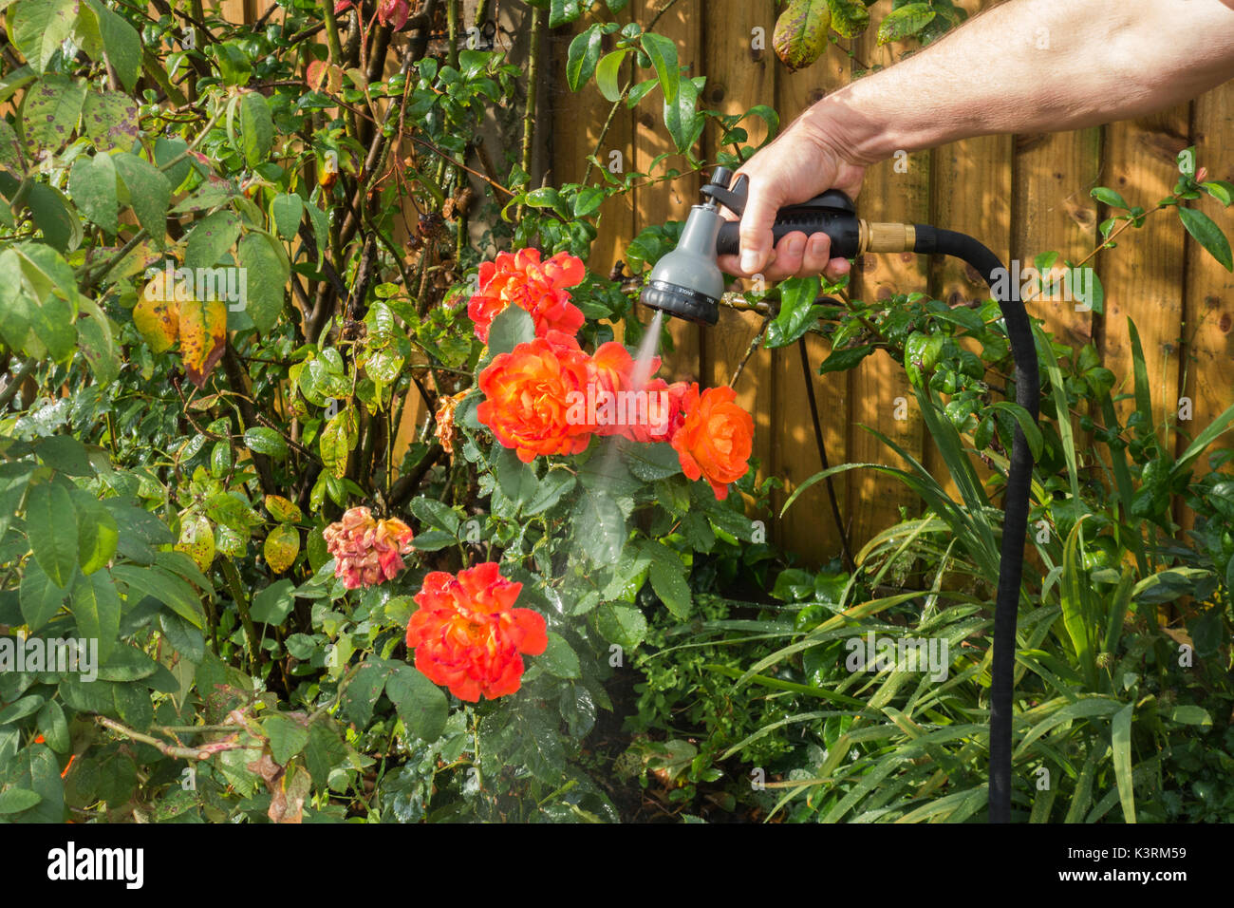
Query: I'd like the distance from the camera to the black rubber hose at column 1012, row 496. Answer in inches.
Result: 34.6 in.
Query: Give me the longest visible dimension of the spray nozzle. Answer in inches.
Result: 6.8 in.
